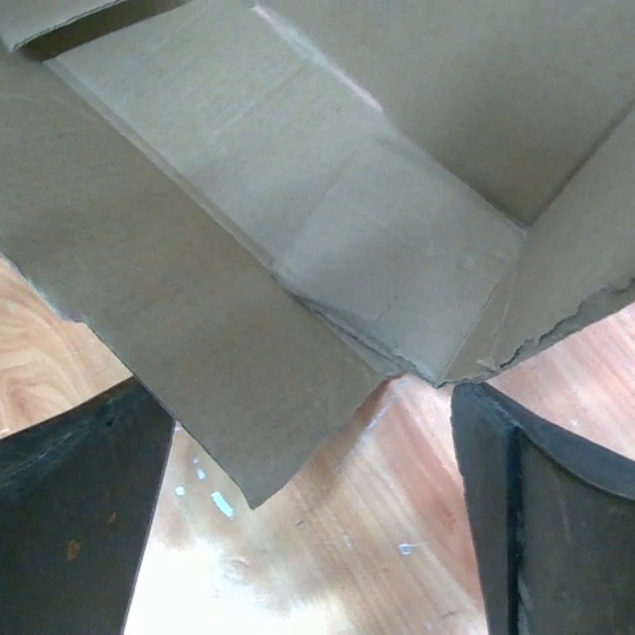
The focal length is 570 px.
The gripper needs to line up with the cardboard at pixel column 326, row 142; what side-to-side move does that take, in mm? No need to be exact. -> right: 3 mm
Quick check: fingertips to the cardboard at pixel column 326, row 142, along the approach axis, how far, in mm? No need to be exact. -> 73 mm
